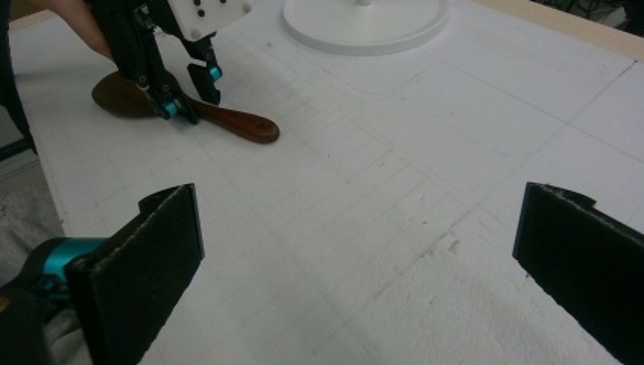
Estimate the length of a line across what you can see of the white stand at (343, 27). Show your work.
True size ≈ 17.4 cm
Edges: (289, 27), (441, 27)
Size in the image = 441 - 289 = 152 px
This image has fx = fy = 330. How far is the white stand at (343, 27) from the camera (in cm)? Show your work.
Distance = focal length × true size / size in the image = 330 × 17.4 / 152 = 37.8 cm
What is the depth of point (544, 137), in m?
0.269
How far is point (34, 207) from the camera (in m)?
0.357
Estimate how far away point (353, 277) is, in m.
0.212
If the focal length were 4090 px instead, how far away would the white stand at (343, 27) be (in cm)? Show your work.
Distance = focal length × true size / size in the image = 4090 × 17.4 / 152 = 468.2 cm
